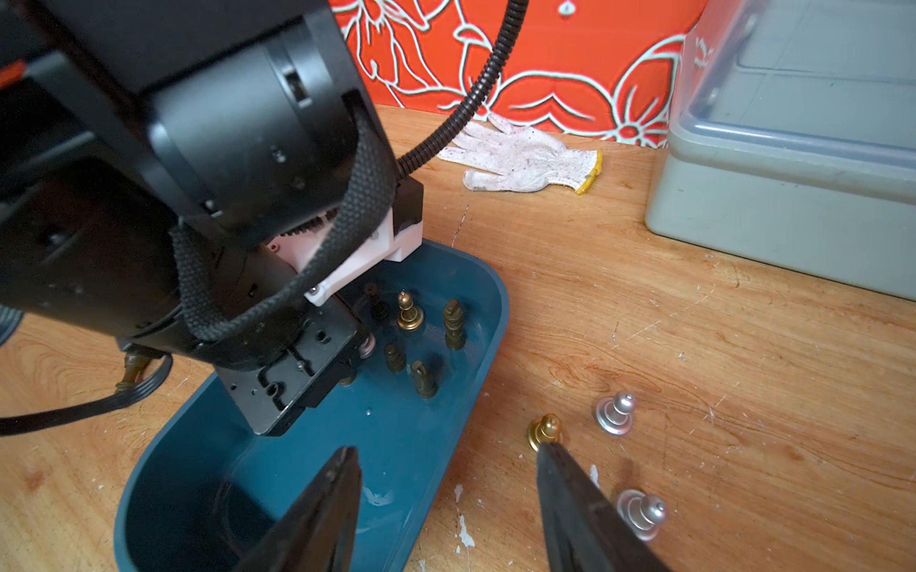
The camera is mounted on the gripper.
(1) Suppose the gold pawn @ (545, 430) was the goal and the gripper had been traveling to the left as the camera sees it. Has it stopped short or overshot?
Solution: Overshot.
(2) If this image were split down the middle into two tiles, which tile would lack the silver pawn @ (615, 408), left or right?
Solution: Left.
